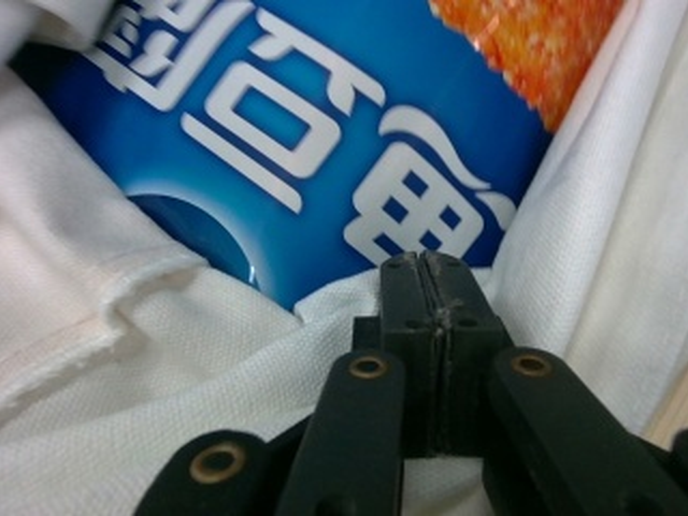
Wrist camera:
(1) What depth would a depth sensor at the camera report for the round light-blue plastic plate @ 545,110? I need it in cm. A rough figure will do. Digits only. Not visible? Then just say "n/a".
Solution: n/a
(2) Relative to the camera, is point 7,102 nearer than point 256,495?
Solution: no
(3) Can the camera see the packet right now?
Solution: yes
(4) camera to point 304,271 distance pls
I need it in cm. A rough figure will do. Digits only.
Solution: 10
